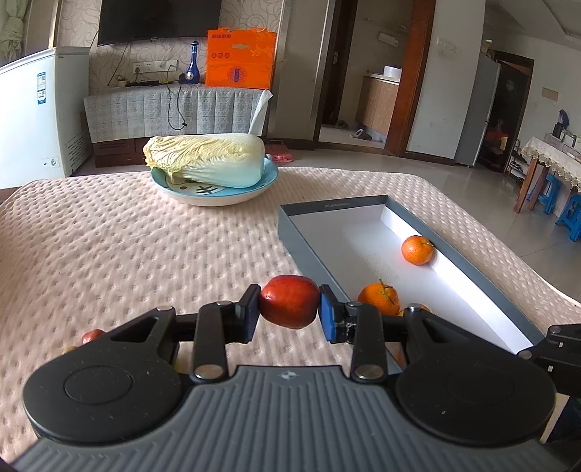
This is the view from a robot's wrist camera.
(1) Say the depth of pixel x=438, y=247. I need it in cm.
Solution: 30.6 cm
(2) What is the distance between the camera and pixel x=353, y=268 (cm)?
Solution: 30.0 cm
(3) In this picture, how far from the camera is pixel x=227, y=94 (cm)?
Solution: 148.1 cm
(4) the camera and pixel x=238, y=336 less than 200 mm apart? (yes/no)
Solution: yes
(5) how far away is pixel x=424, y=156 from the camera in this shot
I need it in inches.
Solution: 105.4 in
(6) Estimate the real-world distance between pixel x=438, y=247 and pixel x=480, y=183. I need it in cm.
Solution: 303.7 cm
